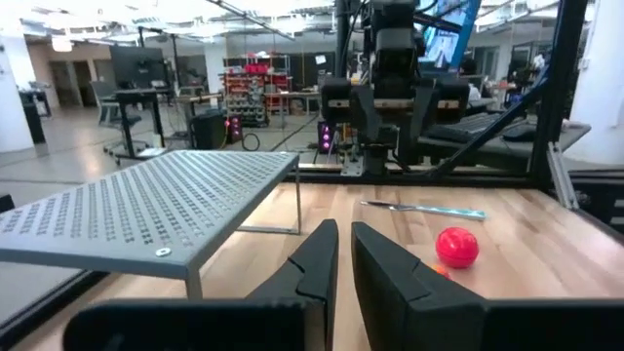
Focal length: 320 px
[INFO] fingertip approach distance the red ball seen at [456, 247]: 20.8 centimeters.
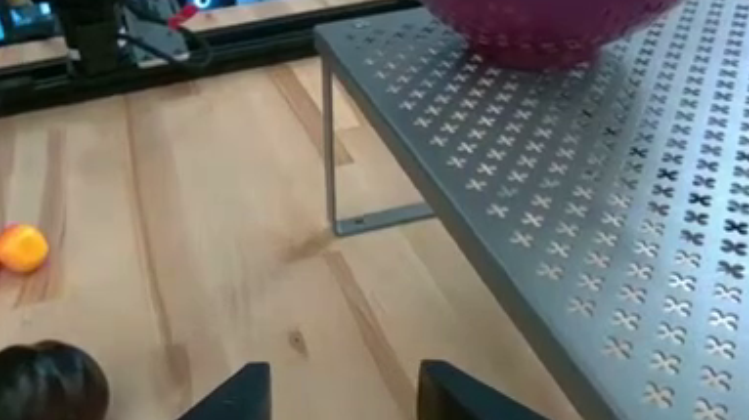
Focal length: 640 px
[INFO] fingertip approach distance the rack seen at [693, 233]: 9.6 centimeters.
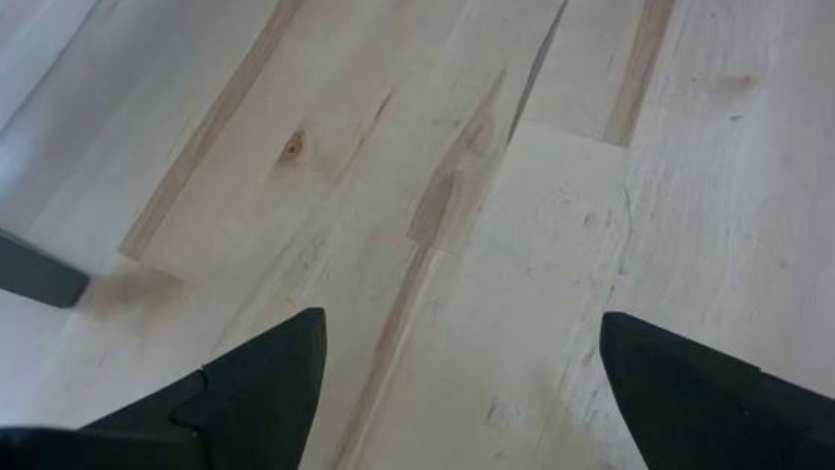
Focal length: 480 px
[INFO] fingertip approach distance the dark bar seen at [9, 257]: 4.8 centimeters.
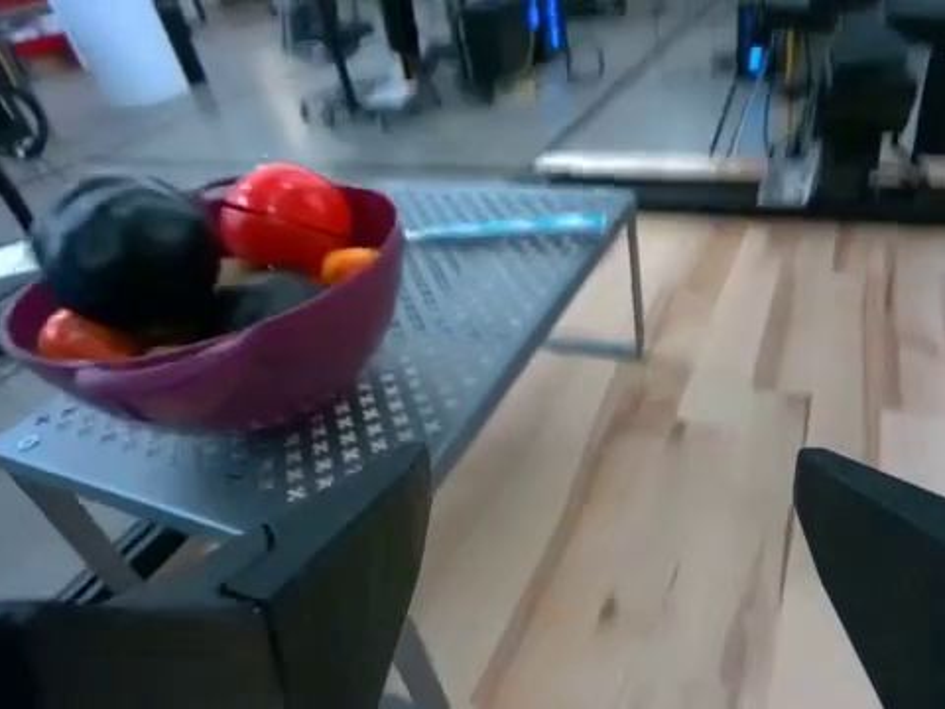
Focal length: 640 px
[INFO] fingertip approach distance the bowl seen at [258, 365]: 9.6 centimeters.
